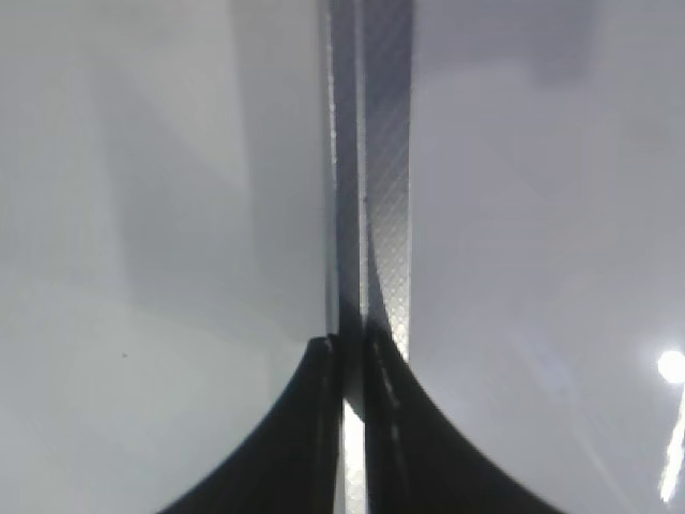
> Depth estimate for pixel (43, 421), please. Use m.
0.145 m
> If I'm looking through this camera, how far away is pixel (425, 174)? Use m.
0.121 m
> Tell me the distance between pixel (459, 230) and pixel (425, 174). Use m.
0.017 m
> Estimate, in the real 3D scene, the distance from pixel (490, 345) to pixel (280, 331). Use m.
0.055 m
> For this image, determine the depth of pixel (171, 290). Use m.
0.130 m
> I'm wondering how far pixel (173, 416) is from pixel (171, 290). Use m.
0.039 m
